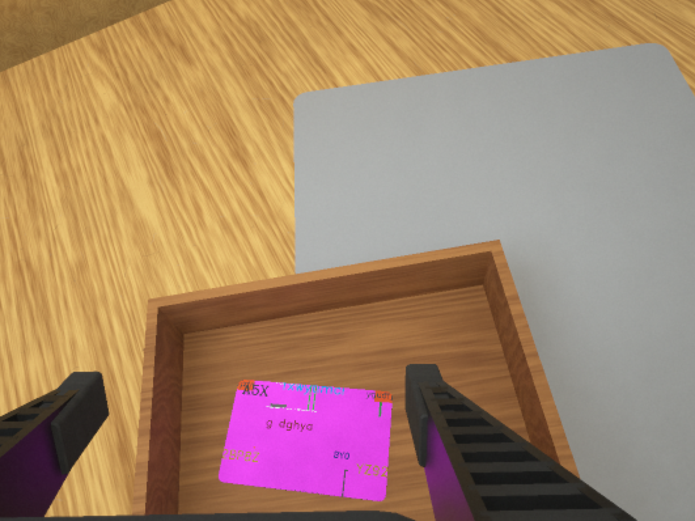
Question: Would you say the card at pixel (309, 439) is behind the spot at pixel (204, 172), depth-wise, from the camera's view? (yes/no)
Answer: No

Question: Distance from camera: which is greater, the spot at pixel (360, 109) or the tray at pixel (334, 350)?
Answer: The spot at pixel (360, 109)

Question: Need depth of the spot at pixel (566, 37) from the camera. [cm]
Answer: 41.1 cm

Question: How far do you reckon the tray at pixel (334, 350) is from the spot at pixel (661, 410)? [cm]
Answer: 16.7 cm

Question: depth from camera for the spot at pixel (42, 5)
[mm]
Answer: 506 mm

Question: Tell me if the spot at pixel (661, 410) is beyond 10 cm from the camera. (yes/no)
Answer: Yes

